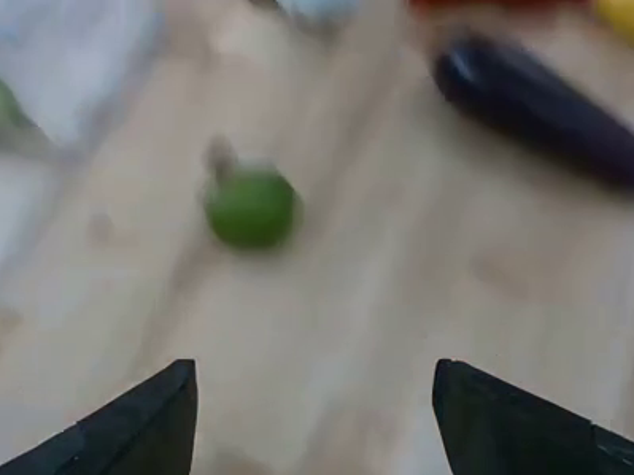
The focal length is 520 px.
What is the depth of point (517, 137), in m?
0.313
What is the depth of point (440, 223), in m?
0.299
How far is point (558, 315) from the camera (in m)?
0.272
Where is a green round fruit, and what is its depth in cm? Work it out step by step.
Pixel: (251, 205)
Endpoints: (205, 208), (297, 208)
Span in pixels = 297 − 205 = 92 px
True span ≈ 5.0 cm
Depth = focal length × true span / span in pixels = 520 × 5.0 / 92 = 28.3 cm
